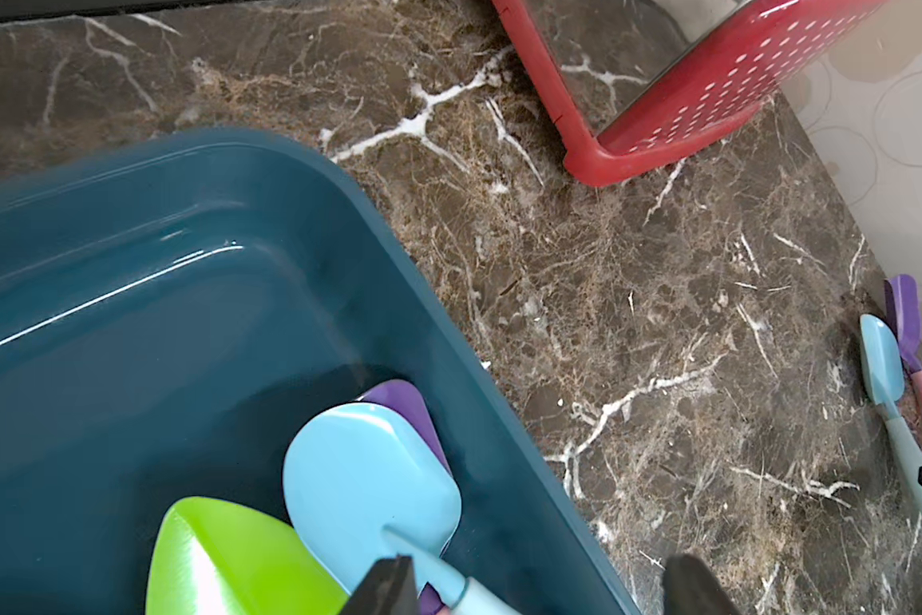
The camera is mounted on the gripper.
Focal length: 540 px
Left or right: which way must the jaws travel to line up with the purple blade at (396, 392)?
Left.
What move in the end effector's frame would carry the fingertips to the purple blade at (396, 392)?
Left: 0.068 metres / down: 0.076 metres / forward: 0.146 metres.
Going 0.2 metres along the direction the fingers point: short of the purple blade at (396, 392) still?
No.
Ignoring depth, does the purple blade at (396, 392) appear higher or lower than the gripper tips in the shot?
Higher.
